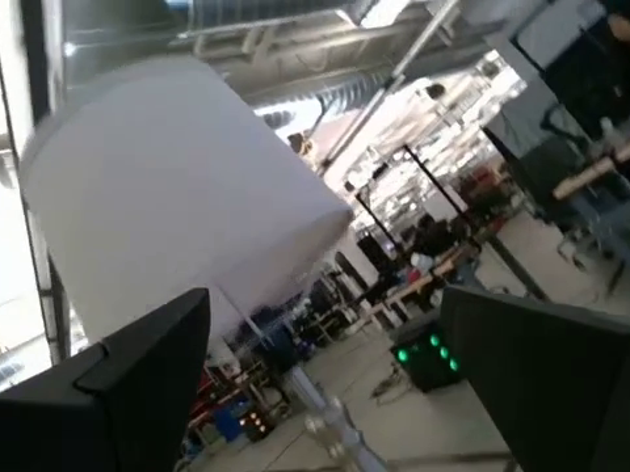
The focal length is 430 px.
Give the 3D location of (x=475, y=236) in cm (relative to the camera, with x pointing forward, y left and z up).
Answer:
(356.5, -130.9, -0.5)

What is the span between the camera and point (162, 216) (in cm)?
28.6

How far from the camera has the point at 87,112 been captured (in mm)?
322

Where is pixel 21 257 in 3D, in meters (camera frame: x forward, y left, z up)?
(3.062, 2.200, -0.163)

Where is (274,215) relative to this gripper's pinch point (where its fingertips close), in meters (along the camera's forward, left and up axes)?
(0.181, 0.032, 0.032)

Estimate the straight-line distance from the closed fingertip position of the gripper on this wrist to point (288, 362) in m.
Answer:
0.268

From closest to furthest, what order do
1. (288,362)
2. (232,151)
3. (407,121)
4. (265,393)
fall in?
(232,151), (288,362), (407,121), (265,393)

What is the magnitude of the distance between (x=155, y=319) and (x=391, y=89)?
488.4 centimetres

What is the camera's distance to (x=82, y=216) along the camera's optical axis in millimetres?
307

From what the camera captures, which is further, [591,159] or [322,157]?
[322,157]

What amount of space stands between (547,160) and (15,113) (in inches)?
146.50

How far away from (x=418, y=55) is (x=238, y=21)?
2.806 metres

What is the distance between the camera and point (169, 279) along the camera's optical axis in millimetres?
272

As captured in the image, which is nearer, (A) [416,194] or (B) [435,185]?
(B) [435,185]

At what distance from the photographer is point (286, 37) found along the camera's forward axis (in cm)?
316.1

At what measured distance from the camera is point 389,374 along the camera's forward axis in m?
4.603

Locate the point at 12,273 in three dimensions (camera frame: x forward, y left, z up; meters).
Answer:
(3.131, 2.323, -0.288)

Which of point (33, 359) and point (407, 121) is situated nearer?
point (33, 359)

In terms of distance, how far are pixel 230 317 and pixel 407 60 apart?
4446 mm

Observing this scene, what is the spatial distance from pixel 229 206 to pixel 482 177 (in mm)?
4891

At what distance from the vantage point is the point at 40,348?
3961mm

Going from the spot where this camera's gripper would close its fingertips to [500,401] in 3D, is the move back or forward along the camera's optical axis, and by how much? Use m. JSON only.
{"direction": "back", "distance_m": 0.023}

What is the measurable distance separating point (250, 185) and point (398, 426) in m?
3.542

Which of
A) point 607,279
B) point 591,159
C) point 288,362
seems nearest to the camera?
point 288,362

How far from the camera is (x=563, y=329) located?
0.075 meters

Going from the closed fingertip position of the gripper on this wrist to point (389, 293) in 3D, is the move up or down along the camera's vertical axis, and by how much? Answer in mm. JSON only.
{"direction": "down", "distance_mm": 504}

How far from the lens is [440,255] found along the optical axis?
3703mm
